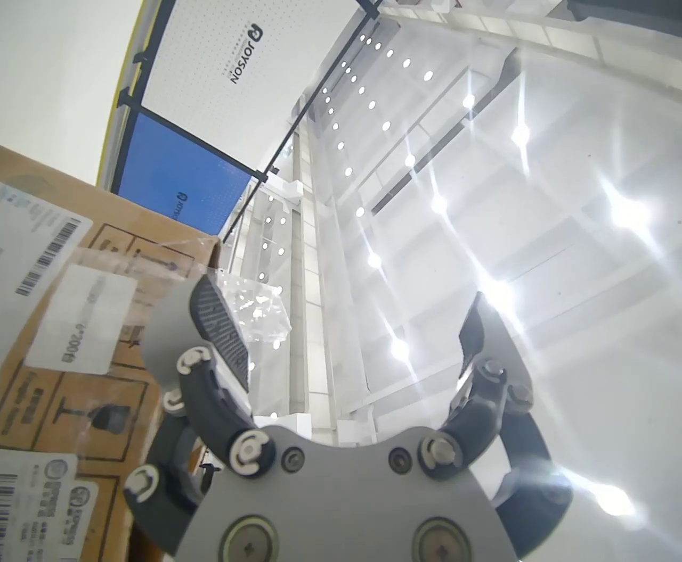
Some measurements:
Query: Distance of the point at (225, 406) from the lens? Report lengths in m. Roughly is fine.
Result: 0.07 m
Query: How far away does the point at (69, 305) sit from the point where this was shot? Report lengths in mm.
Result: 112 mm
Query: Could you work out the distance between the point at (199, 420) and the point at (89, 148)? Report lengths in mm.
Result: 425 mm
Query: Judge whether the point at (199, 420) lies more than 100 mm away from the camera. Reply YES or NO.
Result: NO
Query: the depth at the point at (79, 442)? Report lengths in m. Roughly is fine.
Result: 0.09 m
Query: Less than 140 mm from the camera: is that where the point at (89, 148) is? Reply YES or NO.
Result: NO
